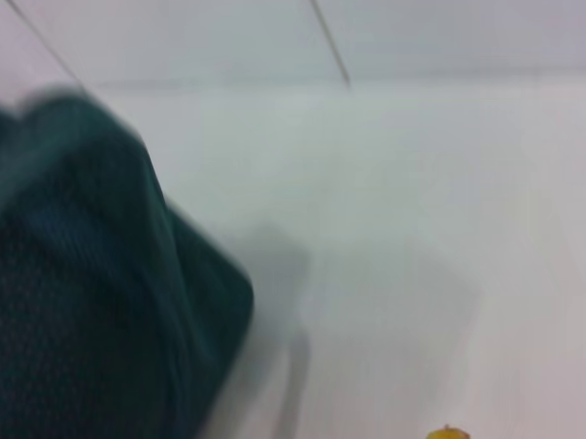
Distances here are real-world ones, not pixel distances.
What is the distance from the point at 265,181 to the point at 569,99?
0.22 meters

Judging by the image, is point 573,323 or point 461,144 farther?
point 461,144

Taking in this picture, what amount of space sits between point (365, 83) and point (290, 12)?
7.8cm

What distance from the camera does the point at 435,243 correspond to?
0.36 m

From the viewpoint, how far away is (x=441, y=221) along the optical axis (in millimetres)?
362

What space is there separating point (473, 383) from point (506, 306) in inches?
1.79

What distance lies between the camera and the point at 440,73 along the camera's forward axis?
419 millimetres

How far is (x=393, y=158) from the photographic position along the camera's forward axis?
407 millimetres

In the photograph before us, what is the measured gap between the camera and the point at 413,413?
0.31 m

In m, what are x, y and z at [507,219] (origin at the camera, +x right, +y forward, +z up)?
(0.124, 0.341, 0.000)

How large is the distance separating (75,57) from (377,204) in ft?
1.41

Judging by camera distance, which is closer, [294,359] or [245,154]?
[294,359]

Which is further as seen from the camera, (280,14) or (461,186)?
(280,14)

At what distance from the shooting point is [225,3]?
1.550ft

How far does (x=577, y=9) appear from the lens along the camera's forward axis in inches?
13.43

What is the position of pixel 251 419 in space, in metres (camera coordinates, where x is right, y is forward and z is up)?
(-0.024, 0.347, -0.117)

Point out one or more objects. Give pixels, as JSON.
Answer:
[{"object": "bag", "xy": [81, 296]}]

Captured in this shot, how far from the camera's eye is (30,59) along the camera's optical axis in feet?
2.35
